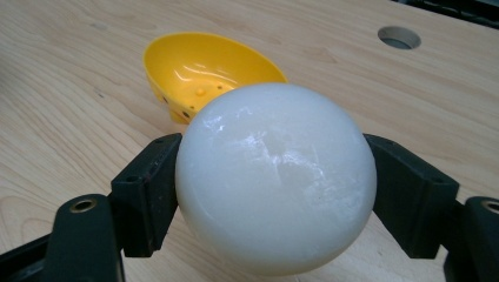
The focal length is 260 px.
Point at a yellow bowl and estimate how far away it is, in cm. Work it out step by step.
Pixel: (200, 65)
Endpoints: (152, 89), (249, 48)
Span in the image = √((249 − 152)² + (89 − 48)²) = 105 px
True span ≈ 8.0 cm
Distance = focal length × true span / span in the image = 260 × 8.0 / 105 = 19.8 cm
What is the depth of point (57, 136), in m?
0.219
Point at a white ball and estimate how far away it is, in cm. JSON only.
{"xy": [275, 179], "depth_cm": 7.2}
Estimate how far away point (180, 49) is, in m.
0.214
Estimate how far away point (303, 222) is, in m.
0.069
